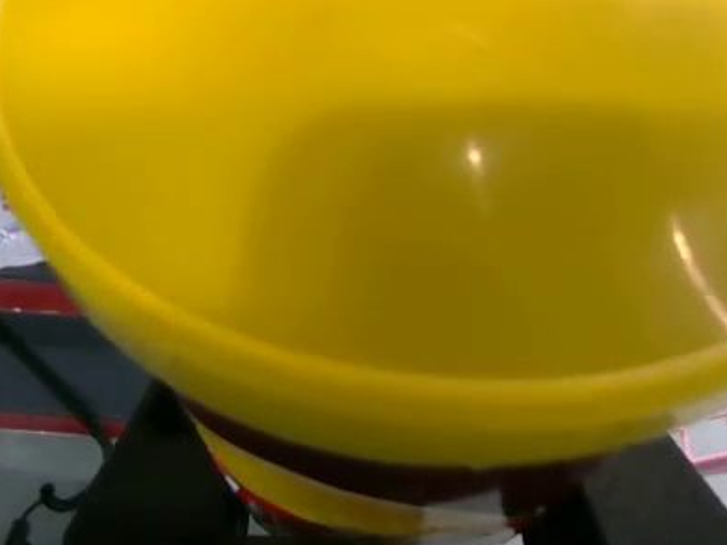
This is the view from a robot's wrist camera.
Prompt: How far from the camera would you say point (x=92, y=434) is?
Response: 102.3 centimeters

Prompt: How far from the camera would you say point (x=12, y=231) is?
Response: 70.6 centimeters

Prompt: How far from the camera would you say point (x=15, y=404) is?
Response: 103.1 centimeters

